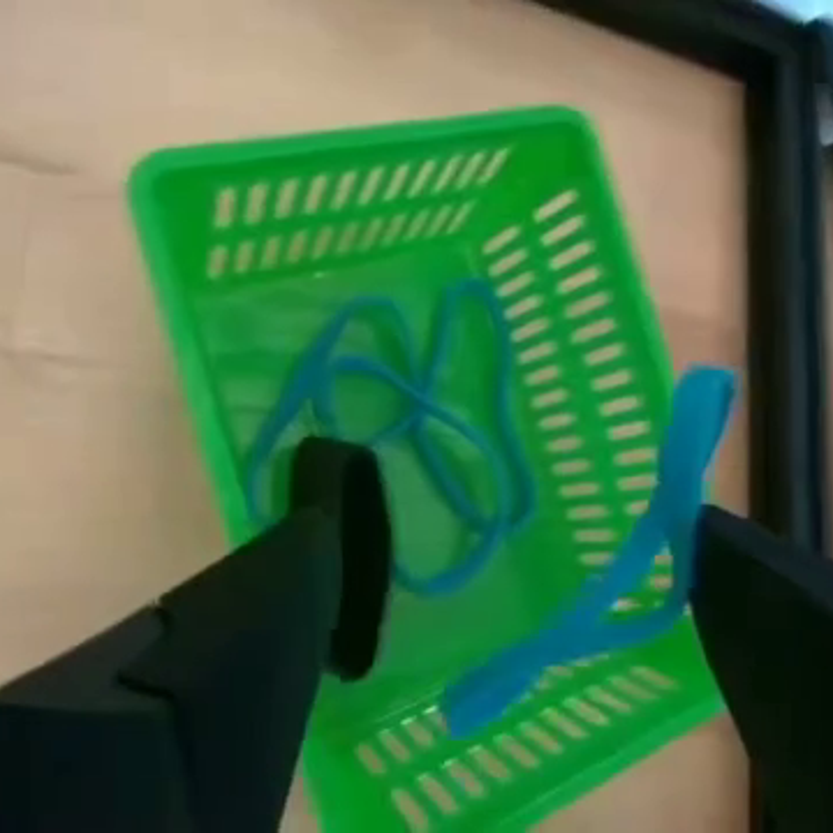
Question: From the wrist camera's point of view, how high or low is the green basket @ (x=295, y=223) relative to the gripper's aim? In centimeters, please.
Answer: Up by 3.5 cm.

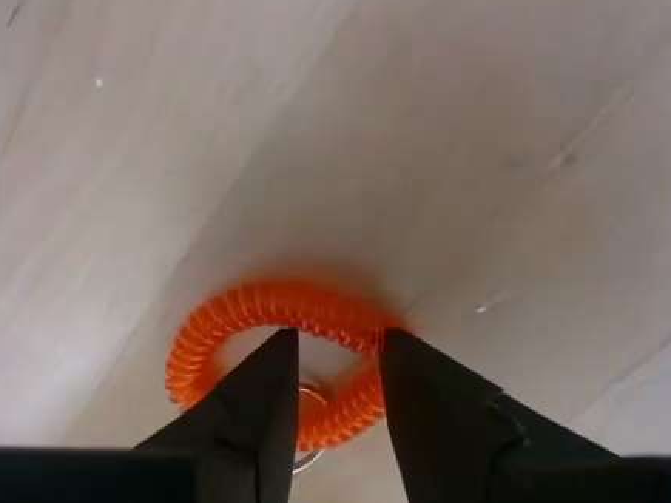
Question: From the wrist camera's point of view, how high or low is the orange coil relative to the gripper's aim? In centimeters, please.
Answer: Up by 0.9 cm.

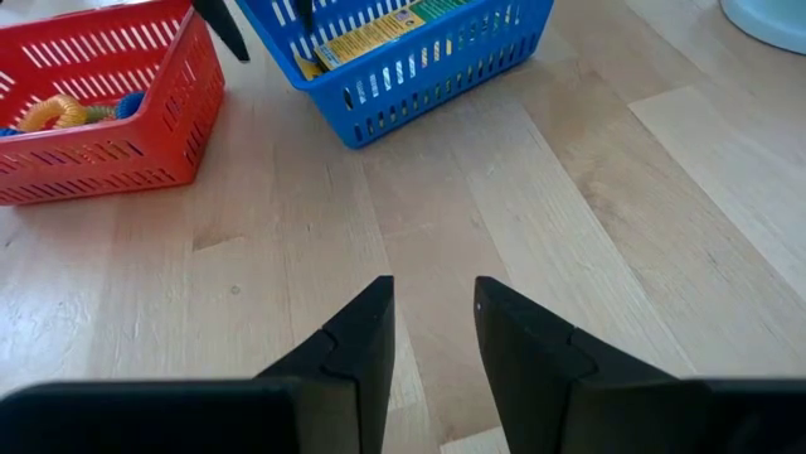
Question: From the wrist camera's point of view, how high or low is the red basket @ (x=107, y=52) relative to the gripper's aim? In centimeters, please.
Answer: Up by 6.8 cm.

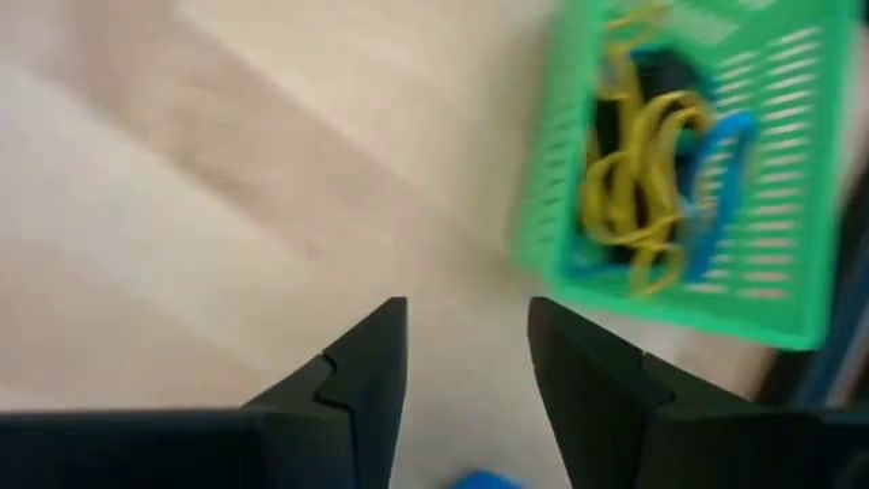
Question: From the wrist camera's point of view, how high or low is the green basket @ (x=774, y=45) relative to the gripper's aim? In centimeters, please.
Answer: Up by 7.0 cm.

